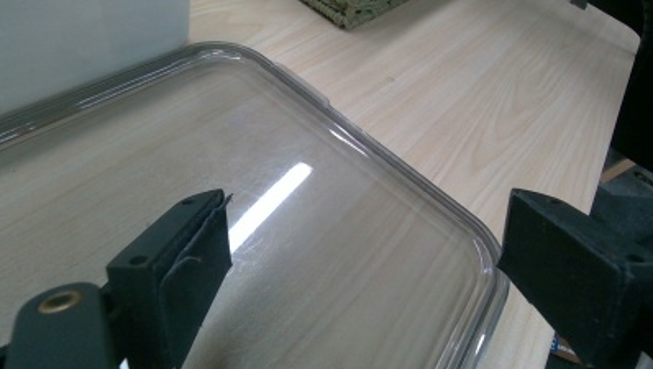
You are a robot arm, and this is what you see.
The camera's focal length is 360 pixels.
The image puts the spot at column 256, row 218 at a depth of 15 centimetres.
The 3D distance between the spot at column 607, row 174 and the spot at column 212, row 320 comes to 164 centimetres.
From the look of it, the spot at column 283, row 53 is 23 centimetres from the camera.
Looking at the spot at column 212, row 320 and the spot at column 178, row 164, the one further back is the spot at column 178, row 164.
The distance between the lens and the spot at column 576, row 248 is 7 centimetres.
